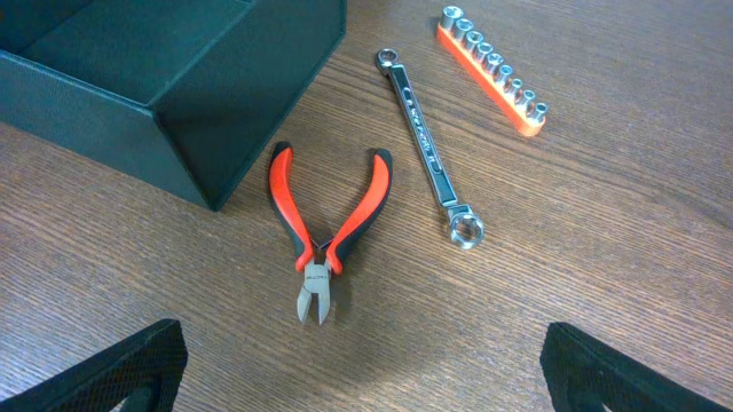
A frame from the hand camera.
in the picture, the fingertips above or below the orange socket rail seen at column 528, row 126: below
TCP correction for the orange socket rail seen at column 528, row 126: right 10.9 cm; up 1.6 cm
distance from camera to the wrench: 20.9 cm
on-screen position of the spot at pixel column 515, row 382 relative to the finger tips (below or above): below
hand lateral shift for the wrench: right 5.6 cm
